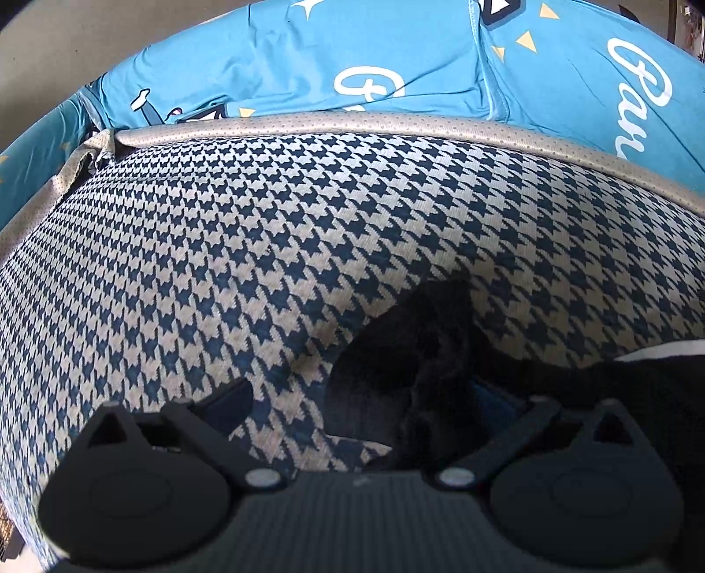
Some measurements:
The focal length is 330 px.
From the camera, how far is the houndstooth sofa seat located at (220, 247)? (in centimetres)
23.0 centimetres.
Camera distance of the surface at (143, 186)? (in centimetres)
30.3 centimetres.
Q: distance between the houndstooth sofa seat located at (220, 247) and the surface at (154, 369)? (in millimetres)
103 millimetres.
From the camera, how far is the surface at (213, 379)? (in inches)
6.7 inches.
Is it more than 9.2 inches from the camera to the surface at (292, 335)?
No.
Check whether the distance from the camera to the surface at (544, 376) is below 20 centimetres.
Yes.
